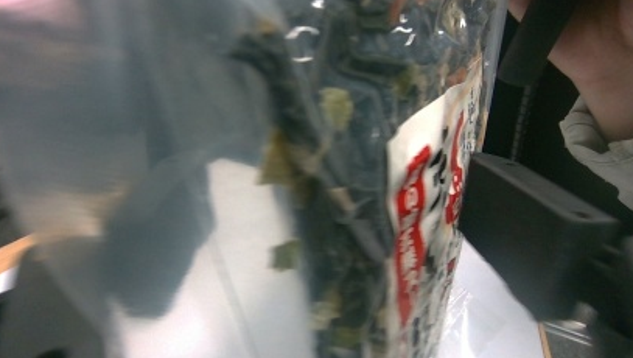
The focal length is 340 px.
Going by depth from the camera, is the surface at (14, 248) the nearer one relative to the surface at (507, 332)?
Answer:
no
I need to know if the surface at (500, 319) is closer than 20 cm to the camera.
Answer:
no
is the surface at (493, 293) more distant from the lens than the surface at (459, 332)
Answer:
yes
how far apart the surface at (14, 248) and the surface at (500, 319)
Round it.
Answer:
53 cm
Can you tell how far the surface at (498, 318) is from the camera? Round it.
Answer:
33 cm
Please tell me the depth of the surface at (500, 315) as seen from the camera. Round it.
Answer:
33 cm
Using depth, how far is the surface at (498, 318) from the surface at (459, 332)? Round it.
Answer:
5 cm
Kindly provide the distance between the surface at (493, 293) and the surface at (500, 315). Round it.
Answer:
3 cm
